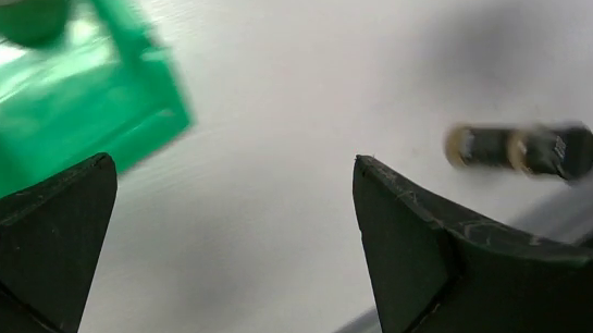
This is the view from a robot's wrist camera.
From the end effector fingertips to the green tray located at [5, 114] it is 19.8 cm.
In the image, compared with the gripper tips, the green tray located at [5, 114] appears higher.
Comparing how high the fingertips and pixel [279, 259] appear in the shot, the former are higher.
